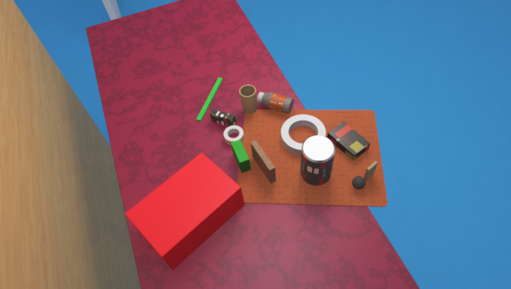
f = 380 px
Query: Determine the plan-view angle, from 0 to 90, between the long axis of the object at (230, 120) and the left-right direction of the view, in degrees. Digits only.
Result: 24
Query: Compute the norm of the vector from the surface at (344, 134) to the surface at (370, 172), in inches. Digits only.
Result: 4.9
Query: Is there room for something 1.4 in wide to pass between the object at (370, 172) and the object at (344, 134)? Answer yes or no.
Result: yes
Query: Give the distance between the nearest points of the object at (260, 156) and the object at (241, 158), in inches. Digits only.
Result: 0.7
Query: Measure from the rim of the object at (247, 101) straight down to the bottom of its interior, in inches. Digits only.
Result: 2.6
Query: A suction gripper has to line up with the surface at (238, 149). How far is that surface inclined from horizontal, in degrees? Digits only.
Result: 0
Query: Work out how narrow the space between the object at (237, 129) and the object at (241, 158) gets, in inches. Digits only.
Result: 0.8
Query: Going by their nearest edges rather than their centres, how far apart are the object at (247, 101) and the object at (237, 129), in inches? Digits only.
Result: 2.3
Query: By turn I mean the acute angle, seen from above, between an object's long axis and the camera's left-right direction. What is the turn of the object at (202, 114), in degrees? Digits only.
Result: 71
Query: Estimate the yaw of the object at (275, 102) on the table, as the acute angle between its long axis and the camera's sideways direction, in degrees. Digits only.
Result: 24
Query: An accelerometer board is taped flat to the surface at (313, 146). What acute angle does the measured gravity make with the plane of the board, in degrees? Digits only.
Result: 90
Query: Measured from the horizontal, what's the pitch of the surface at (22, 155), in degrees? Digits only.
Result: 90
